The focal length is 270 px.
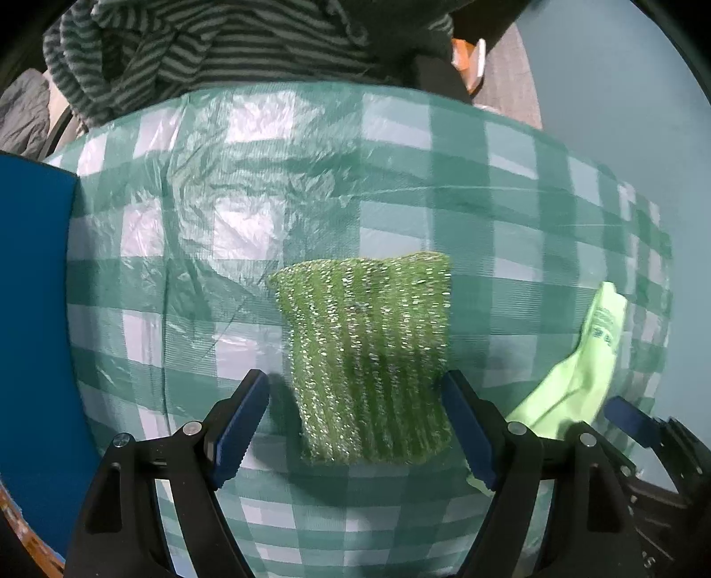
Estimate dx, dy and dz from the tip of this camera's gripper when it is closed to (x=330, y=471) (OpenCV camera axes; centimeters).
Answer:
(-1.3, 6.2, 0.0)

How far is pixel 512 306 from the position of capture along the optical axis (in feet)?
0.419

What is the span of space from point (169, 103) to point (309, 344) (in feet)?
0.542

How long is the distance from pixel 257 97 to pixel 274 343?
0.128m

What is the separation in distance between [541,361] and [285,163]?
17.7 cm

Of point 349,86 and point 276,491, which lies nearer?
point 349,86

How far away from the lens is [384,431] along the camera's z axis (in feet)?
0.382

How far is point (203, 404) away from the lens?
0.401ft

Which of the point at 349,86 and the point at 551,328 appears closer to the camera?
the point at 349,86

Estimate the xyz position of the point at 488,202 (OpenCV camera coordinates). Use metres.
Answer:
(0.069, -0.050, 0.121)

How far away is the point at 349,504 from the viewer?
0.135 m

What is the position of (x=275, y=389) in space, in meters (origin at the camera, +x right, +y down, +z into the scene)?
(-0.038, 0.044, 0.124)

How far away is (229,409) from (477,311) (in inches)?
4.66

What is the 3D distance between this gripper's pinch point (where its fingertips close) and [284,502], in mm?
102

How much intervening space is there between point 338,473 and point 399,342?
87 millimetres

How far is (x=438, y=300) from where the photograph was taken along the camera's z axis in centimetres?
11.4

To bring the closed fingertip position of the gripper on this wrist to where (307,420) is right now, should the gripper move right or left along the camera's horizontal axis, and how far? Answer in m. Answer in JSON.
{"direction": "left", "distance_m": 0.021}

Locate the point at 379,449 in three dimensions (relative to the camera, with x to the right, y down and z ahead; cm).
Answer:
(1.2, 7.3, 11.7)

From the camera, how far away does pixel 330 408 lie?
0.375 ft

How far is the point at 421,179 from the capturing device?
0.118m

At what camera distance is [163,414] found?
0.399ft

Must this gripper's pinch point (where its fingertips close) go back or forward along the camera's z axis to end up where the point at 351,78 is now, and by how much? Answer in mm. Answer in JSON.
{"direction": "forward", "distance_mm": 128}

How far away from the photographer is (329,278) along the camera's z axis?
0.110 m

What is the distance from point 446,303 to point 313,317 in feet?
0.189
